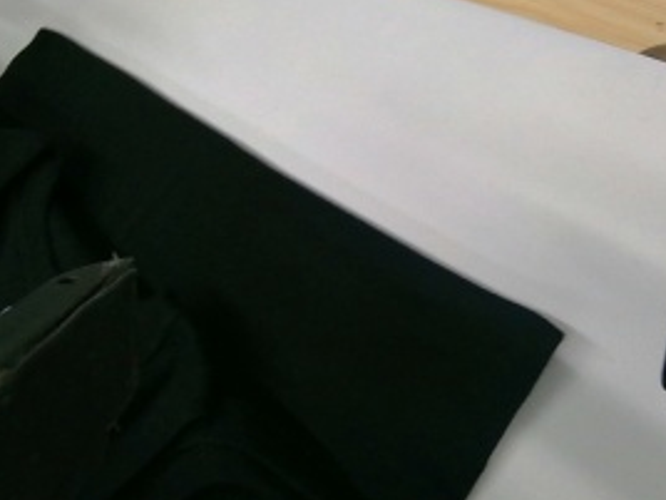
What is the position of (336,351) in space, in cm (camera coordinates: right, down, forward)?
(0.2, 3.9, 21.1)

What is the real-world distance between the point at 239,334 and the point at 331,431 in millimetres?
55

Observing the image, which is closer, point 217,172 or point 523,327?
point 523,327

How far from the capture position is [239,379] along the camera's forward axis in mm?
215

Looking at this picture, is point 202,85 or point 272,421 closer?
point 272,421

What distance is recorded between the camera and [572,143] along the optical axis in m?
0.228

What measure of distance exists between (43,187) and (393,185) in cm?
17.8

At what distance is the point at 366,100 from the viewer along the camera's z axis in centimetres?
26.9

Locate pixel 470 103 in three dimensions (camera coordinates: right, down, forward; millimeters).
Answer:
(65, -69, 252)

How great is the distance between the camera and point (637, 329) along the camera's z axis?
7.41 inches

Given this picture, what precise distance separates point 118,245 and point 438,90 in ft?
0.565

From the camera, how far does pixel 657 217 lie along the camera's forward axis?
0.670 feet

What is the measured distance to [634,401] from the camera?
0.178 m

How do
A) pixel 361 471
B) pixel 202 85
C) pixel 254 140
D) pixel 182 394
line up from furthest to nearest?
pixel 202 85
pixel 254 140
pixel 182 394
pixel 361 471

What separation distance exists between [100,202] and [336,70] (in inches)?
5.51

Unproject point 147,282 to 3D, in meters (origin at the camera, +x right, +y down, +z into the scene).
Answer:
(-0.084, 0.015, 0.248)

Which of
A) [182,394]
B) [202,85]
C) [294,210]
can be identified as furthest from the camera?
[202,85]

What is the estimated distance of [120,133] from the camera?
0.972ft

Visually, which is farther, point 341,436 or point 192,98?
point 192,98

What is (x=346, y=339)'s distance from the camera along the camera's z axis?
21.2cm

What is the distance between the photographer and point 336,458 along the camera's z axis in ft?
0.637

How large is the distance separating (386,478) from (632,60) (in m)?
0.210

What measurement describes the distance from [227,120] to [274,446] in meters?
0.171
